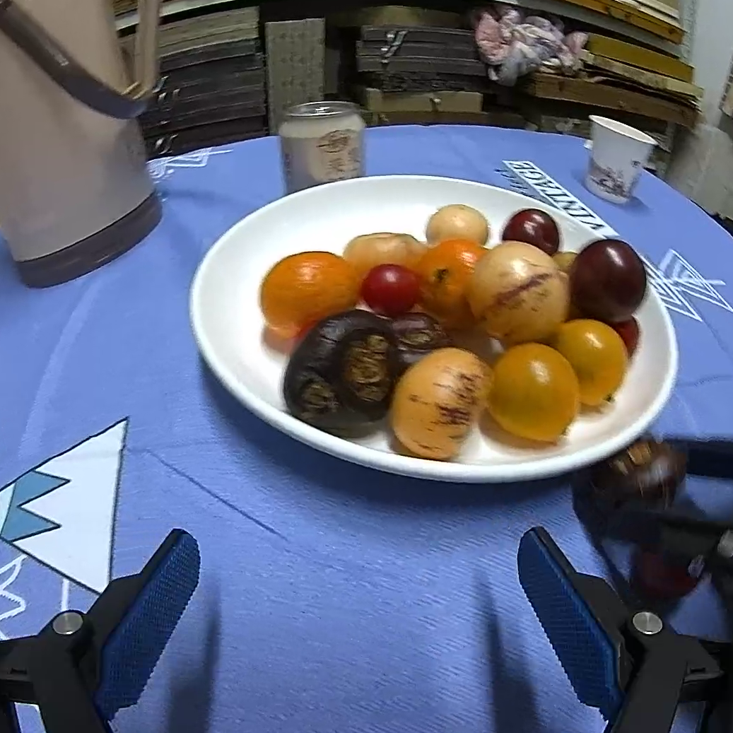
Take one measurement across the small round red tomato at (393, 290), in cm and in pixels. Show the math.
Real span ~ 2.6 cm
Opposite edges: (363, 280), (418, 299)
Apparent span = sqrt((418 - 363)**2 + (299 - 280)**2) = 58 px
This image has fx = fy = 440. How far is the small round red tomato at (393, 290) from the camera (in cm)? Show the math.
Depth = focal length * real span / apparent span = 440 * 2.6 / 58 = 19.7 cm
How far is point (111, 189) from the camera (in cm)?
27.6
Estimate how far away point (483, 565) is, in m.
0.148
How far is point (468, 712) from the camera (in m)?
0.117
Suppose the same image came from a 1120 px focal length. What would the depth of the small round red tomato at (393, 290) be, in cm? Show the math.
Depth = focal length * real span / apparent span = 1120 * 2.6 / 58 = 50.2 cm
